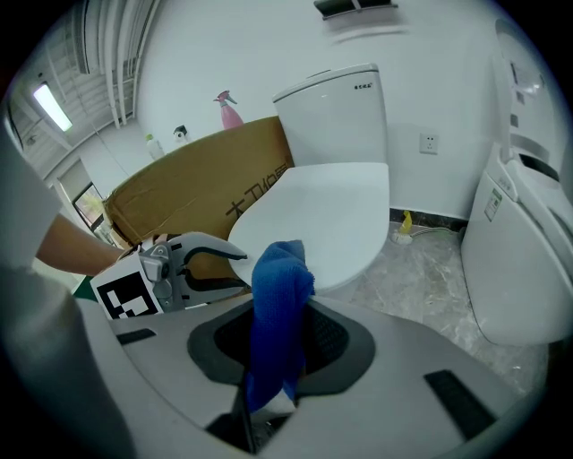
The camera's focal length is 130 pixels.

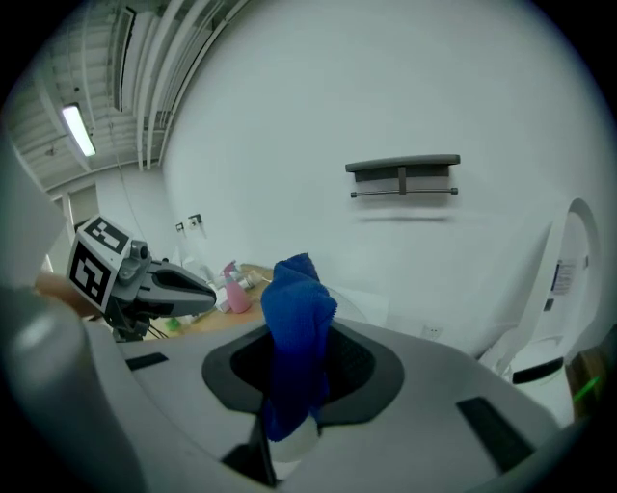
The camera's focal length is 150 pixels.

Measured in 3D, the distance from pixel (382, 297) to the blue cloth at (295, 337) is four hundred three millimetres.
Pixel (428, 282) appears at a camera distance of four hundred twenty-one millimetres.
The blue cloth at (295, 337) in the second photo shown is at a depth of seventy-three millimetres.
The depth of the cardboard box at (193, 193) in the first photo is two hundred ninety-five millimetres.
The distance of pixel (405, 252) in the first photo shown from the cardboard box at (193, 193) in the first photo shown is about eight hundred eighty-one millimetres.
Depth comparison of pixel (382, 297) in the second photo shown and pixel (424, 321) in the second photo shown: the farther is pixel (424, 321) in the second photo shown.
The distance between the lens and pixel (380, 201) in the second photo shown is four hundred thirty-six millimetres.
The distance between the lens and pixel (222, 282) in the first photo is one hundred ninety millimetres.
